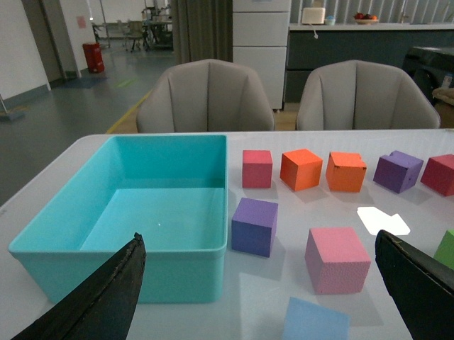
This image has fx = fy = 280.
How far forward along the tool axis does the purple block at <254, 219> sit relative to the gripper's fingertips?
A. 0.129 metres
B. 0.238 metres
B
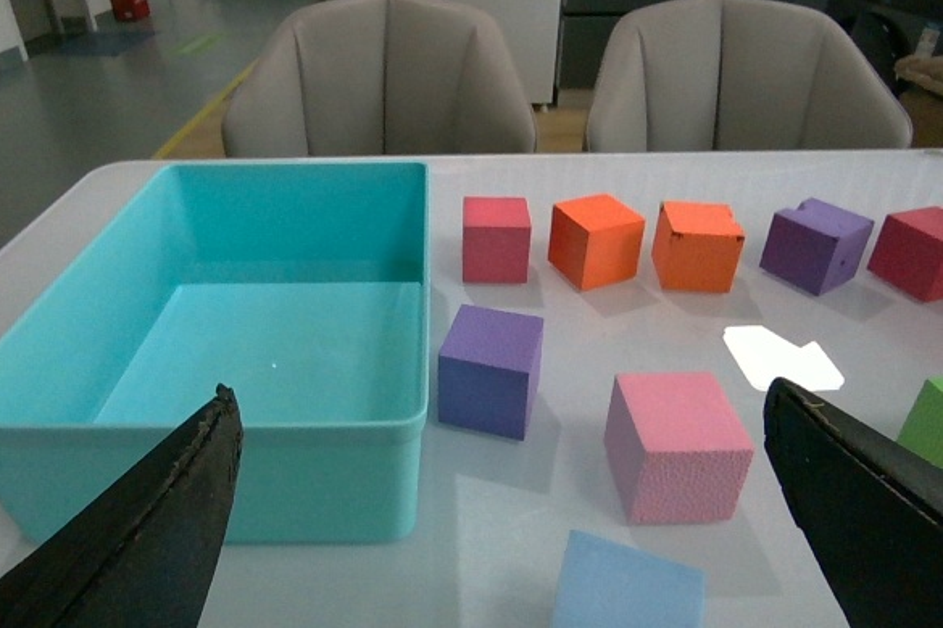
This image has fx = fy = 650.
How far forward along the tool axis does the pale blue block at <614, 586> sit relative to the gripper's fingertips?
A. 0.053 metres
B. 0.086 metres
B
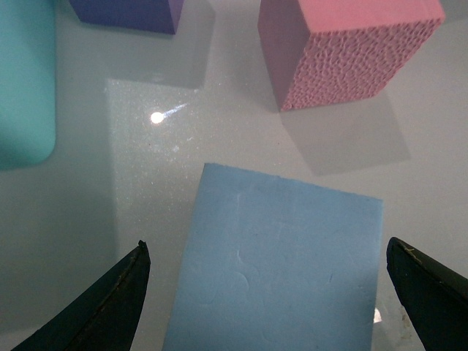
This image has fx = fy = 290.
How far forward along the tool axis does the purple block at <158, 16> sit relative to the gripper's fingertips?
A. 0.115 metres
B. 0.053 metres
A
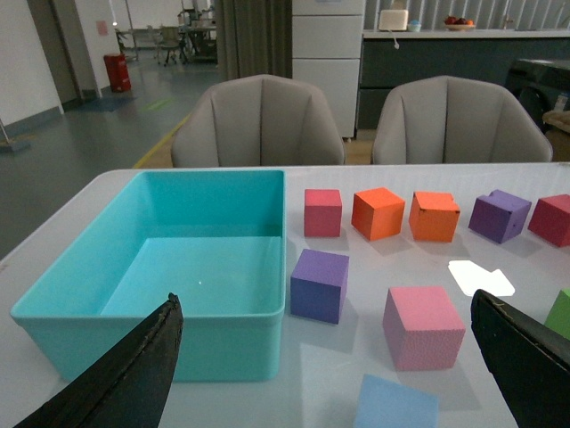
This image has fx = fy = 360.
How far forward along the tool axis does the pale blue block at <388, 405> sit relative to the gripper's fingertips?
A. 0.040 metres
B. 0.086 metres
B
